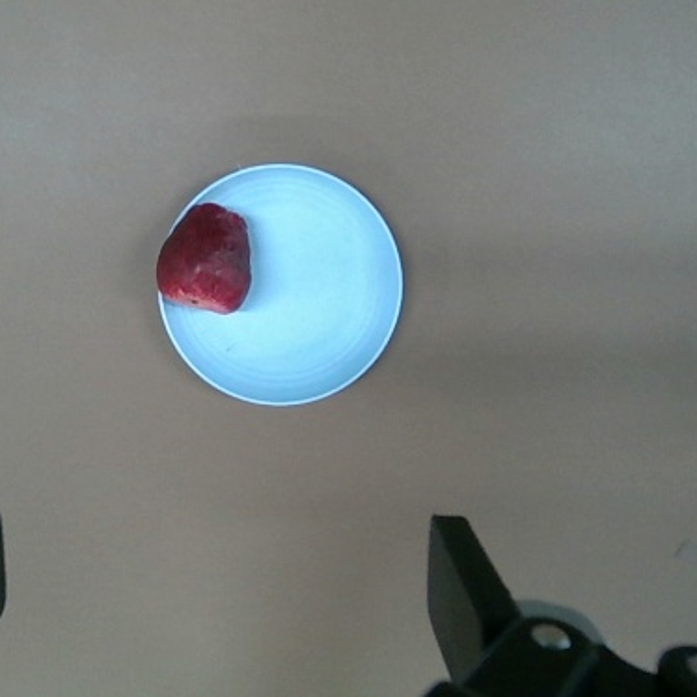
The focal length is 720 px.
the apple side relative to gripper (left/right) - left
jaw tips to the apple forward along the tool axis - 379 millimeters
